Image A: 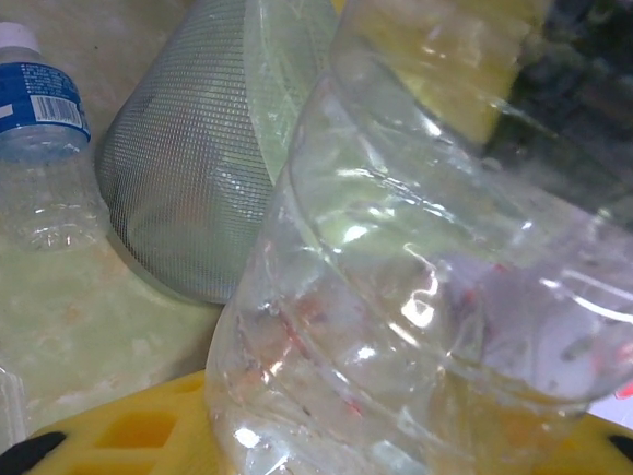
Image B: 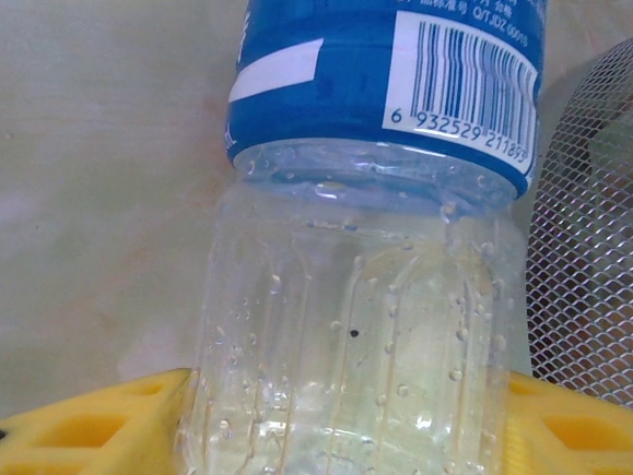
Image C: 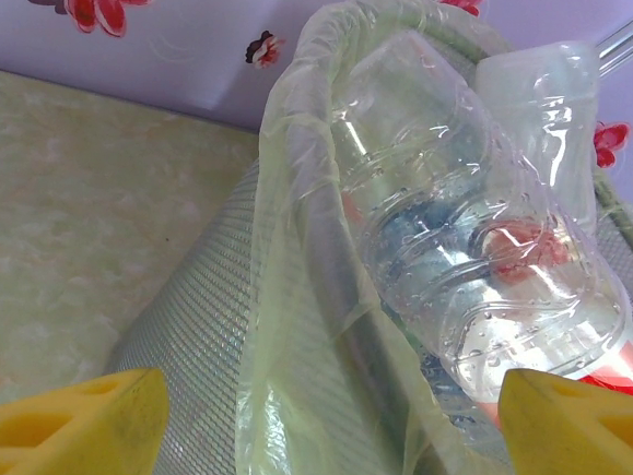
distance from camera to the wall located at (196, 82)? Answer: Approximately 450 mm.
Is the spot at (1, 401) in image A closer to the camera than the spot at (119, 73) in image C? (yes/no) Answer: Yes.
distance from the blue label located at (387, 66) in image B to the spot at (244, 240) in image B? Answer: Approximately 35 mm.
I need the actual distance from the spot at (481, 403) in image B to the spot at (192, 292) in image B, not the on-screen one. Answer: Approximately 71 mm.
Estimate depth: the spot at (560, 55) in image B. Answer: Approximately 167 mm.
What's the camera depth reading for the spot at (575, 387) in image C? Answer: Approximately 79 mm.
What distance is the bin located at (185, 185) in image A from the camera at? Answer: Approximately 269 mm.
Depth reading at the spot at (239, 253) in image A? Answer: Approximately 277 mm.
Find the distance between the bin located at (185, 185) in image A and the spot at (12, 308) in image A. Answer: Approximately 144 mm.
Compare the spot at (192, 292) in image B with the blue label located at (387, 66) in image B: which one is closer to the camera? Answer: The blue label located at (387, 66) in image B.
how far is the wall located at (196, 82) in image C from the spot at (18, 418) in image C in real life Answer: Approximately 431 mm.
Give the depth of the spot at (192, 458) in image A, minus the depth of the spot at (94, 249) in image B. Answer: -34 mm.
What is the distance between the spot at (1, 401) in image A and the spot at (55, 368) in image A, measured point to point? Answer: Approximately 33 mm.
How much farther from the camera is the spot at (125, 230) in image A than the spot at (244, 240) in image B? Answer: 256 mm.
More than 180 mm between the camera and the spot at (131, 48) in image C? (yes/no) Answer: Yes.
